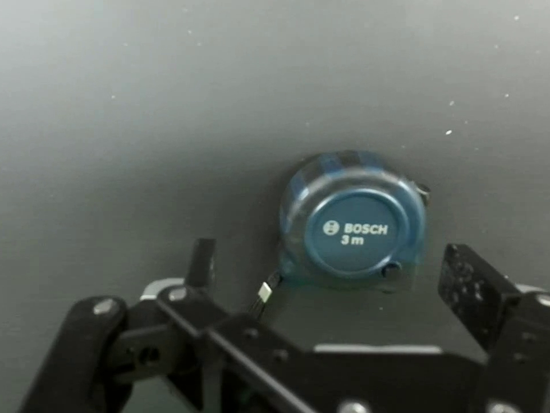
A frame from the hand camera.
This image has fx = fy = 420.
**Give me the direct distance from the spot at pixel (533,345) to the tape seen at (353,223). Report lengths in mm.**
approx. 92mm

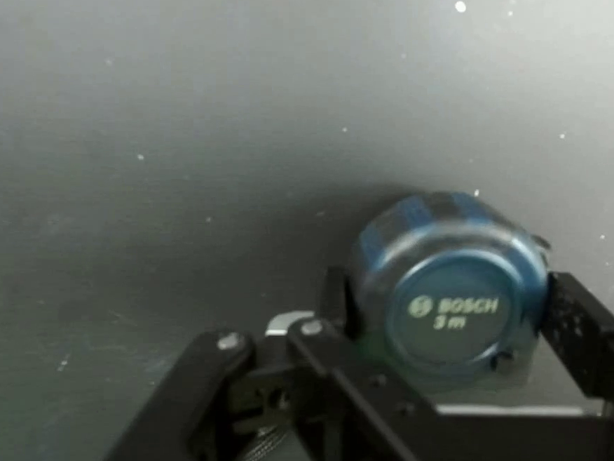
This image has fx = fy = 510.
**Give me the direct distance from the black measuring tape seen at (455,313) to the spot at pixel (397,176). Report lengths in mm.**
approx. 51mm

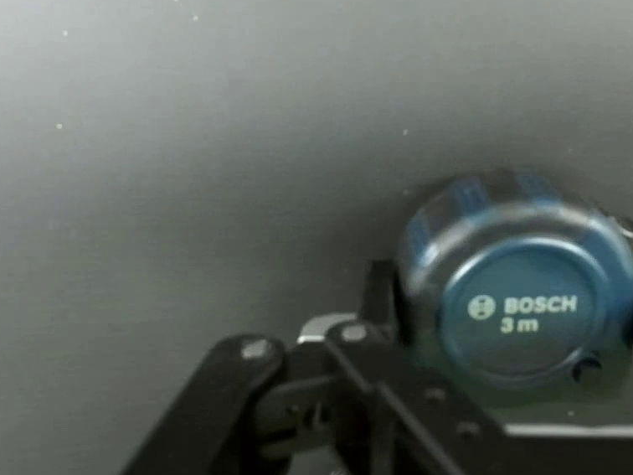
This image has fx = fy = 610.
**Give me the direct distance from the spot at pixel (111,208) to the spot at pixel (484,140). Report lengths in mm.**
approx. 104mm

